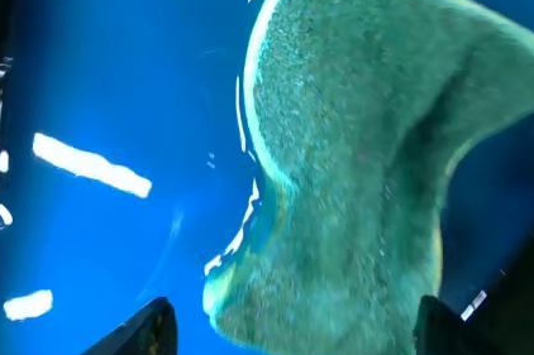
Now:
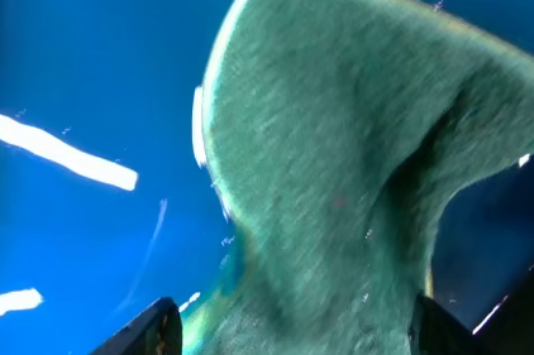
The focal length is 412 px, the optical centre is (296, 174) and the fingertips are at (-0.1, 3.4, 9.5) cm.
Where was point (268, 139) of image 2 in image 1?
[304, 95]
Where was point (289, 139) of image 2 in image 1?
[321, 95]
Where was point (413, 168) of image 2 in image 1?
[426, 123]
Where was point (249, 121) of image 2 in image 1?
[289, 79]
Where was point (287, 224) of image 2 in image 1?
[318, 173]
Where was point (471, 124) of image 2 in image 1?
[477, 84]
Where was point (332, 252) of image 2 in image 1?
[355, 201]
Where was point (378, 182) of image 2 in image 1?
[397, 137]
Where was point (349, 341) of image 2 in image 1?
[367, 291]
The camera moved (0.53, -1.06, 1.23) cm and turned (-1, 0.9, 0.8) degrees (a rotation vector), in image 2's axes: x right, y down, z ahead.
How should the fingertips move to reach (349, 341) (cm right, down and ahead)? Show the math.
Match in image 1: (367, 291)
Lens distortion: small
Without the rotation = (367, 291) rotated by (1, -0.9, -0.8) degrees = (362, 282)
Disparity in y = 282 - 341 = -59 px
Pixels from centre = 282 - 174 = 108 px
Depth = (focal length · move down - pixels from centre · move ahead) / disparity = (412 · (-1.06) - 108 · 1.23) / (-59) = (-436.72 - 132.84) / (-59) = -569.56 / (-59) = 9.7 cm
Right of the camera = (x - centre x) · depth / focal length = (349 - 296) · 9.7 / 412 = 1.2 cm
Down from the camera = (y - centre y) · depth / focal length = (341 - 174) · 9.7 / 412 = 3.9 cm
From the fingertips = (right, down, depth) - fingertips = (1.2, 3.9, 9.7) - (-0.1, 3.4, 9.5) = (1.3, 0.5, 0.2) cm
Would closing now pinch that exact spot? yes
